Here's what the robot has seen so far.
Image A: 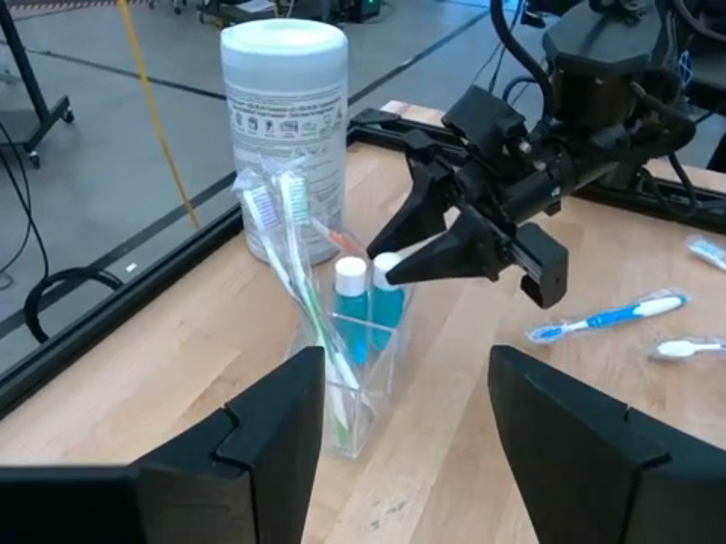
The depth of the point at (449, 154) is 38 cm.
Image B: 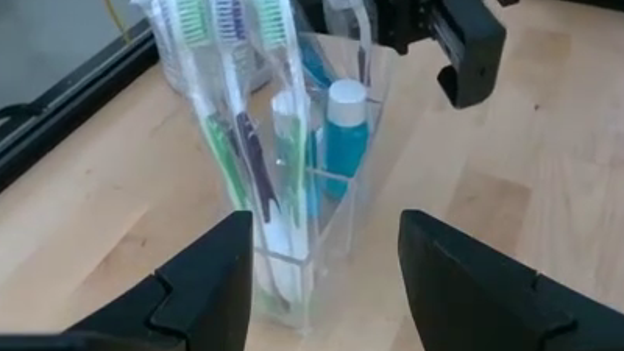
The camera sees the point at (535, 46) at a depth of 48 cm.
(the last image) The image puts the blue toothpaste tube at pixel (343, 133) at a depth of 29 cm.
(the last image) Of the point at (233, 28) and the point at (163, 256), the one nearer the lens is the point at (233, 28).
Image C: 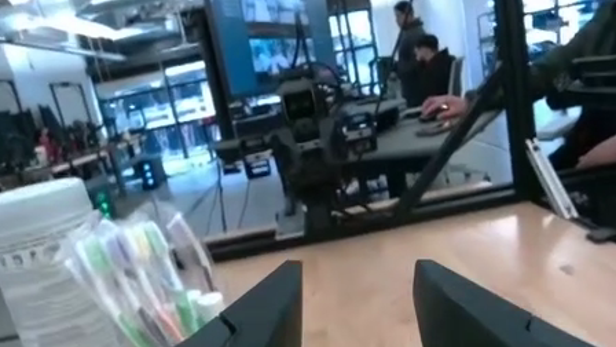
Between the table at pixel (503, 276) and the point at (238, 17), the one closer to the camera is the table at pixel (503, 276).
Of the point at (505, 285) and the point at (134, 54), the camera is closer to the point at (505, 285).
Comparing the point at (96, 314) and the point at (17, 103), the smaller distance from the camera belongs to the point at (96, 314).
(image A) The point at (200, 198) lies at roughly 219 cm from the camera.
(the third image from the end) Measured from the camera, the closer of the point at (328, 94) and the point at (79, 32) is the point at (328, 94).
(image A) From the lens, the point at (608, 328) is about 45 cm away.
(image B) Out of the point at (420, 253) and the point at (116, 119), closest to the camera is the point at (420, 253).
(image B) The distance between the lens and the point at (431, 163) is 38 cm.
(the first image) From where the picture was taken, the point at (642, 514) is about 6 cm away.
